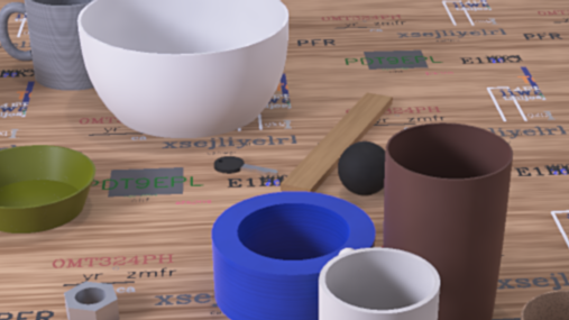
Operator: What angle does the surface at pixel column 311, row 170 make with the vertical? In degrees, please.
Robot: 90
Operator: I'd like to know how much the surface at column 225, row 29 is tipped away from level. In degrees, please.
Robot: 77
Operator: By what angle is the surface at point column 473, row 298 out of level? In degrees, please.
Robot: 88
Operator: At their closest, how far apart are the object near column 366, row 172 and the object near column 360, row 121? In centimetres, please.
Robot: 1.8
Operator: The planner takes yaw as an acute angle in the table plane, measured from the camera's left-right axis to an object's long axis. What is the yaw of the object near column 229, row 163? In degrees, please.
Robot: 32
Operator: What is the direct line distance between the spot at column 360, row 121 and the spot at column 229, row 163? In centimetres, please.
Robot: 13.3
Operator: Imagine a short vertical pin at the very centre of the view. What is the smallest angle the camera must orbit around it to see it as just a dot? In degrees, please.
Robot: 63
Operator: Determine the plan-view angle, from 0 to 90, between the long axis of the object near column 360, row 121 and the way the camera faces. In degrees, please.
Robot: 25
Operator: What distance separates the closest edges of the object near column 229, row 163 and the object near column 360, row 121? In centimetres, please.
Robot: 1.3
